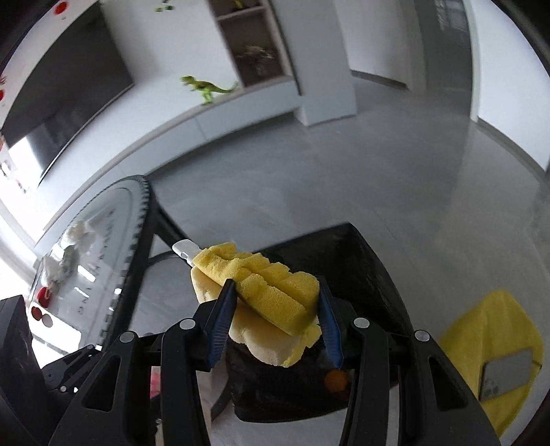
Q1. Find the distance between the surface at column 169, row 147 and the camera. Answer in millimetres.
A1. 1150 millimetres.

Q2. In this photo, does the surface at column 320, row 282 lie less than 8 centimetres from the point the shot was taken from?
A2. No

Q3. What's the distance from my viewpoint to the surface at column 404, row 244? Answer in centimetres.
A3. Maybe 58.2 centimetres.

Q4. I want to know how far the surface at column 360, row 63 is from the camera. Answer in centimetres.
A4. 190.5 centimetres.

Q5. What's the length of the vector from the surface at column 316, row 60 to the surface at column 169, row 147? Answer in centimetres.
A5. It's about 105.7 centimetres.

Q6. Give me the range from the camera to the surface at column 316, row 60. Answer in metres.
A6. Close to 0.924 metres.

